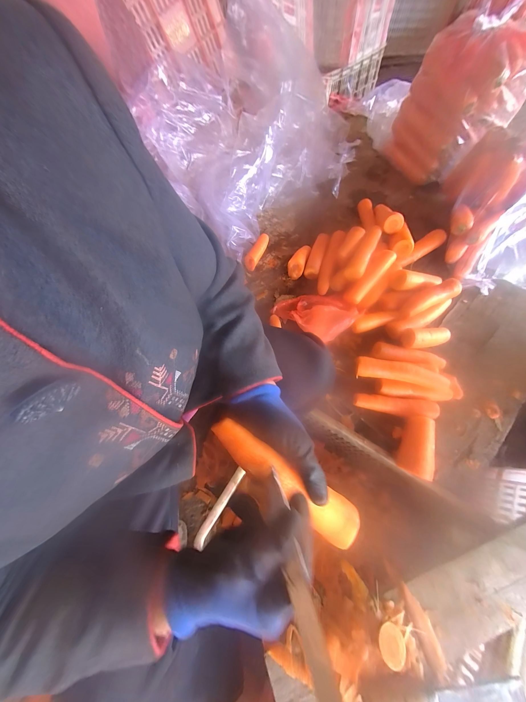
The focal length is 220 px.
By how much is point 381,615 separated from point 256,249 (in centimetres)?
77.6

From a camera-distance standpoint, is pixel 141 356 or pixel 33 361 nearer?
pixel 33 361

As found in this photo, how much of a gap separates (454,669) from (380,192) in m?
1.189

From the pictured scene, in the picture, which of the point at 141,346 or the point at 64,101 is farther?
the point at 141,346

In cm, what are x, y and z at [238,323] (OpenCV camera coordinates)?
(-3.2, -3.7, 30.2)

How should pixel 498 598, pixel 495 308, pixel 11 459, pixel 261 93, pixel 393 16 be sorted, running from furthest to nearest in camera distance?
pixel 393 16 > pixel 261 93 > pixel 495 308 > pixel 498 598 > pixel 11 459

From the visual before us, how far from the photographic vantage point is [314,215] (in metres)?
0.686

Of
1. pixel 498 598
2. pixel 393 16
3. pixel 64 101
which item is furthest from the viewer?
pixel 393 16

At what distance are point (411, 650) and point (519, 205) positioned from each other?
34.44 inches

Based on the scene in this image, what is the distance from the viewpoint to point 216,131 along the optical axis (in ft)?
2.127

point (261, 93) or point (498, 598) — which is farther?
point (261, 93)

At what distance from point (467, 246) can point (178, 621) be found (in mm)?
858

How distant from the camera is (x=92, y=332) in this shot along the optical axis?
0.183 metres

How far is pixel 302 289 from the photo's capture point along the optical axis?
0.598 meters

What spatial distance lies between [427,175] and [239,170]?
594 millimetres

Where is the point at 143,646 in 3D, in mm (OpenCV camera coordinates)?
(-104, 258, 197)

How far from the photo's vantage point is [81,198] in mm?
139

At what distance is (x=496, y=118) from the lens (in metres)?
0.565

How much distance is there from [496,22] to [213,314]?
3.064 ft

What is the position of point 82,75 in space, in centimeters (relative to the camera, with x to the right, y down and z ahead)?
(-10.2, -15.6, 12.7)

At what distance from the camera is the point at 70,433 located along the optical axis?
17.6 centimetres

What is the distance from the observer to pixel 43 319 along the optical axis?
0.490ft

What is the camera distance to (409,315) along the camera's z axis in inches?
20.59
